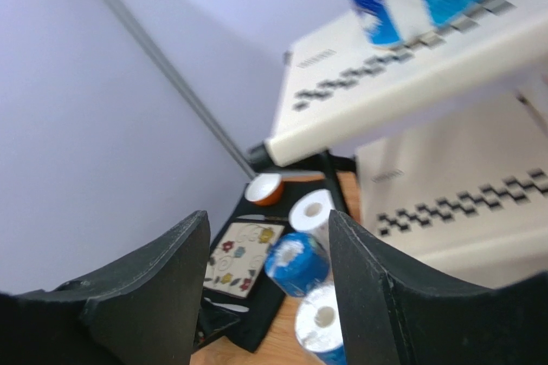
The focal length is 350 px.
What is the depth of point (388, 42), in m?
0.307
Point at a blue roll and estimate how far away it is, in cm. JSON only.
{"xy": [296, 267], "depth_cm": 63.3}
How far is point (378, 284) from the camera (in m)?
0.077
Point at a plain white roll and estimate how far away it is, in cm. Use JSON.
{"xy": [310, 211], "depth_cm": 73.6}
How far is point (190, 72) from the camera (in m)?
0.967
